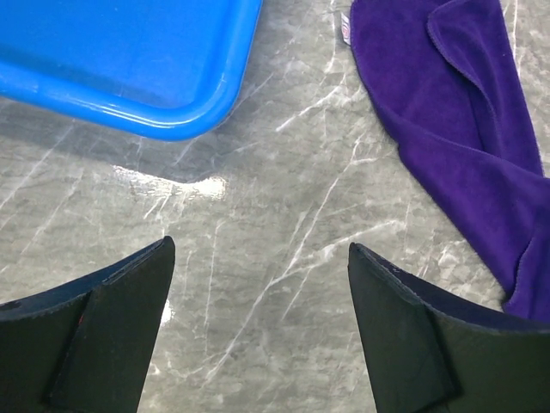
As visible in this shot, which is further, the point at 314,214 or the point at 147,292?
the point at 314,214

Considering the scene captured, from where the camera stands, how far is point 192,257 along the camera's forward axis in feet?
1.027

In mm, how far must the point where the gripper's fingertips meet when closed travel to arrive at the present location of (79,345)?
82

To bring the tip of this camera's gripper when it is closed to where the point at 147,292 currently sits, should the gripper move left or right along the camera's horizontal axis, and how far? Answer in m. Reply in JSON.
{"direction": "left", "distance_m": 0.039}

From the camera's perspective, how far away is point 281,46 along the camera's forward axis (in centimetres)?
33.7

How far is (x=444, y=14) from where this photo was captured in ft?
1.197

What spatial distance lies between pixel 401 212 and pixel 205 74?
242 millimetres

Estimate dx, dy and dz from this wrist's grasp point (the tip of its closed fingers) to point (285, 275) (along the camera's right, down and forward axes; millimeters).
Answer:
(18, 48, 180)

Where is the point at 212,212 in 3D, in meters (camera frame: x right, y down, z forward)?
(-0.058, 0.004, 0.318)

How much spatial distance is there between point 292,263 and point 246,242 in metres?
0.051

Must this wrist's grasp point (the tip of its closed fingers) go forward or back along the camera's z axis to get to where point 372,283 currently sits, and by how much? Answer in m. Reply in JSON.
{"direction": "back", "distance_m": 0.036}

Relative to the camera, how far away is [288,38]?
33.9 centimetres

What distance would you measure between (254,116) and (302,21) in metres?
0.113

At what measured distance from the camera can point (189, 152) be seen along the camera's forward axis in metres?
0.316

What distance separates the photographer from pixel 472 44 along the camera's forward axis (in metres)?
0.367

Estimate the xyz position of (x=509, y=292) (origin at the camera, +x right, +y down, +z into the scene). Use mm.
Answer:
(265, 94, 374)

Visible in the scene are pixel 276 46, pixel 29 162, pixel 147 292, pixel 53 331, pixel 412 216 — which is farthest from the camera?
pixel 412 216

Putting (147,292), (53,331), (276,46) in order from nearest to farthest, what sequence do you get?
(53,331) → (147,292) → (276,46)

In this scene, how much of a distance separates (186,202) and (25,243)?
0.459 ft

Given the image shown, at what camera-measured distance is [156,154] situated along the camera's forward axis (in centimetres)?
31.0

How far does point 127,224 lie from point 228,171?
104 mm

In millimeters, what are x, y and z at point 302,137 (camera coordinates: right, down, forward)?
(29, -72, 338)

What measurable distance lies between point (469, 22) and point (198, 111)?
1.141 ft

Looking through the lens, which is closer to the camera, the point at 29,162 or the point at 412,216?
the point at 29,162

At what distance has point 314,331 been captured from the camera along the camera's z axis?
0.333 metres

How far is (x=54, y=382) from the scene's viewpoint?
0.233 feet

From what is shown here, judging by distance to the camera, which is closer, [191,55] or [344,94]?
[191,55]
